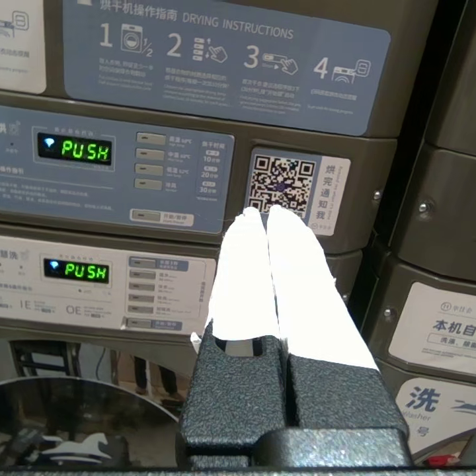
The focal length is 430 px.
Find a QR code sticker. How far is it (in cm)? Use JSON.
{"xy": [282, 176], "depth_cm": 43.7}
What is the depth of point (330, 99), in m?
0.403
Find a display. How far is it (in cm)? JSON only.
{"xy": [61, 147], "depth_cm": 41.3}
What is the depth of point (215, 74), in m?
0.387
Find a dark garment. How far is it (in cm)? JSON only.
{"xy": [167, 375], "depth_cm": 55.0}
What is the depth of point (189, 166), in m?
0.421
